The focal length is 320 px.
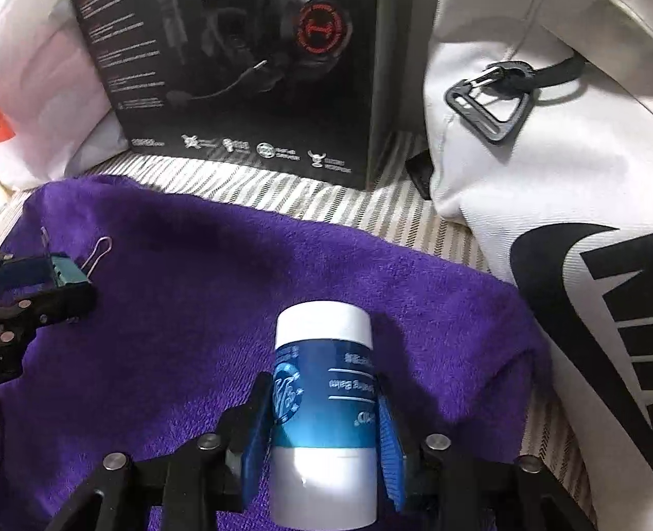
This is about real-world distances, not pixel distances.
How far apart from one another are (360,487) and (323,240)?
0.293 feet

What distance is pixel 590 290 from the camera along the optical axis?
0.073 m

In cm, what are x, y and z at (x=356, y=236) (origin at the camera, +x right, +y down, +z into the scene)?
(1.2, -1.1, 12.4)

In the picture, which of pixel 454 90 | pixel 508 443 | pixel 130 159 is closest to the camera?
pixel 508 443

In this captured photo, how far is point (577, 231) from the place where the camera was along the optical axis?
77mm

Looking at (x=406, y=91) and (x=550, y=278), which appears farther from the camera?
(x=406, y=91)

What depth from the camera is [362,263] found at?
12.1cm

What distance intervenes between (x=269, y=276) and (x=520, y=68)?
140mm

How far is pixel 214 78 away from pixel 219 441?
0.592 ft

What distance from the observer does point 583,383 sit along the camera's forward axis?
0.078m

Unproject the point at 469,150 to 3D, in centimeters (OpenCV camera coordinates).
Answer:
(6.0, -5.0, 11.9)

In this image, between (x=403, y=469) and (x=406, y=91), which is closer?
(x=403, y=469)

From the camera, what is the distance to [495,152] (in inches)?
4.20

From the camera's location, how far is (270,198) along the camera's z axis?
0.630 feet

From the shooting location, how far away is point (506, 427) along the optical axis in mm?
84

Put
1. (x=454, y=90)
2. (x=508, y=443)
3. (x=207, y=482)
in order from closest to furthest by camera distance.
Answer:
(x=207, y=482) < (x=508, y=443) < (x=454, y=90)

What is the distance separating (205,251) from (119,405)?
0.291 feet

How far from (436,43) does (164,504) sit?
19.6cm

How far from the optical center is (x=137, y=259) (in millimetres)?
161

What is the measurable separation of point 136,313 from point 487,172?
0.179 metres

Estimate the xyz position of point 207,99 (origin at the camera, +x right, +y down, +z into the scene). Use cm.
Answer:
(-7.2, -10.5, 16.7)

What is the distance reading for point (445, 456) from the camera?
0.062 meters

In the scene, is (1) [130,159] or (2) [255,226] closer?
(2) [255,226]
